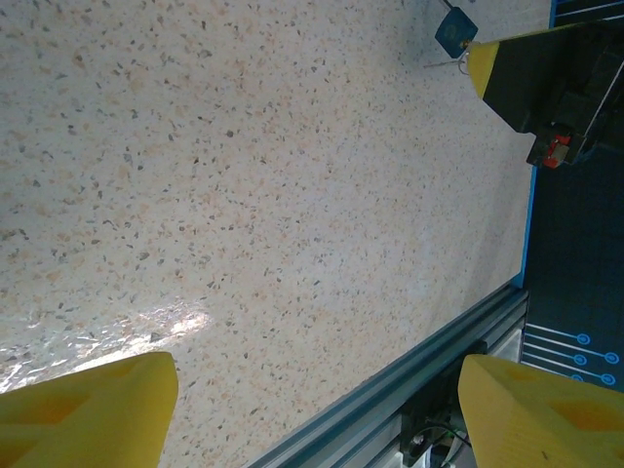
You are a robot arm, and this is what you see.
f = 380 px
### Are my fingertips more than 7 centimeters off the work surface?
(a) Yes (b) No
a

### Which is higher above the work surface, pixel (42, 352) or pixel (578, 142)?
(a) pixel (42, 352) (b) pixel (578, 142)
b

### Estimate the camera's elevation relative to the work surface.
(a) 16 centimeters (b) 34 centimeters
a

